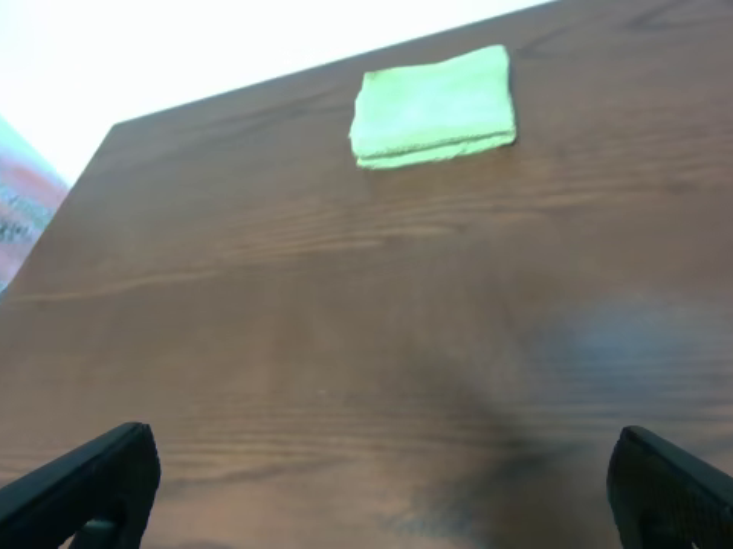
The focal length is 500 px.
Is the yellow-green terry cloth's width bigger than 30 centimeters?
no

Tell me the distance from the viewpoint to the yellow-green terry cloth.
roughly 47.8 centimeters

